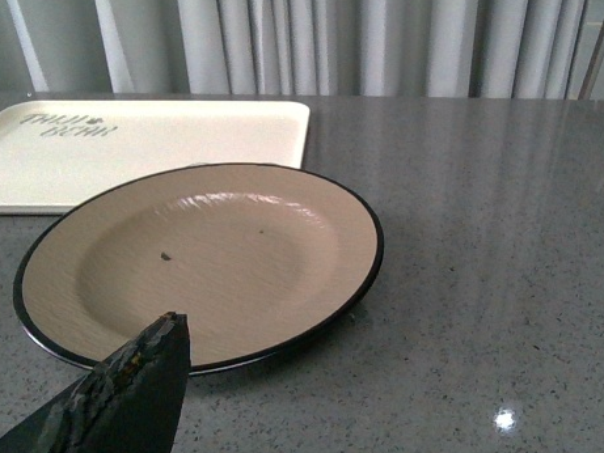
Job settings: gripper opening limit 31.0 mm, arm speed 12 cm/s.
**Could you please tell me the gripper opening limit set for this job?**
31.0 mm

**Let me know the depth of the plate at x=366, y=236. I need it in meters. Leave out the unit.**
0.341

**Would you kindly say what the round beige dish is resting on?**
A grey speckled surface

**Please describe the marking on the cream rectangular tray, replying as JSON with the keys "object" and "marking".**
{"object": "cream rectangular tray", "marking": "stylised dark lettering"}

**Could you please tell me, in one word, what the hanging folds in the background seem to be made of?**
Fabric

